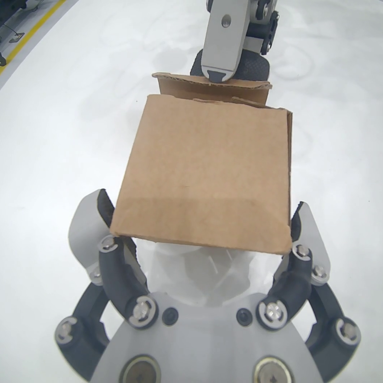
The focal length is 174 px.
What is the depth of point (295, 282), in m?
0.07
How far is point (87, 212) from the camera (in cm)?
8.7
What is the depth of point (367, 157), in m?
0.18
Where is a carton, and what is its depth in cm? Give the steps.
Pixel: (209, 174)
Edge pixels: (131, 153), (290, 169)
Span in the image = √((290 - 131)² + (169 - 153)²) = 160 px
True span ≈ 8.1 cm
Depth = focal length × true span / span in the image = 174 × 8.1 / 160 = 8.8 cm
